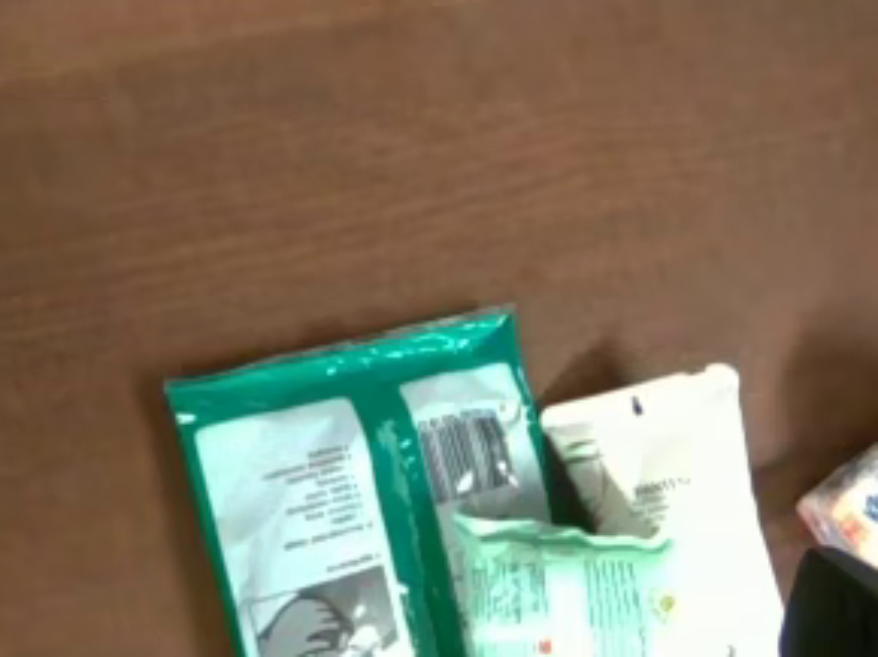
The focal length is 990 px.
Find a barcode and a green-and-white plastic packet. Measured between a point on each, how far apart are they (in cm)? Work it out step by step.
Barcode: pixel (467, 458), depth: about 37.5 cm
Green-and-white plastic packet: pixel (649, 440), depth: about 37.6 cm
Offset in the image plane: about 7.0 cm
Depth offset = 37.6 - 37.5 = 0.1 cm
Distance = sqrt(offset in the image plane^2 + depth offset^2) = sqrt(7.0^2 + 0.1^2) = 7.0 cm
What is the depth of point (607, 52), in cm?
45.2
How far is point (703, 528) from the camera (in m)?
0.363
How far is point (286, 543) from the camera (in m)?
0.348
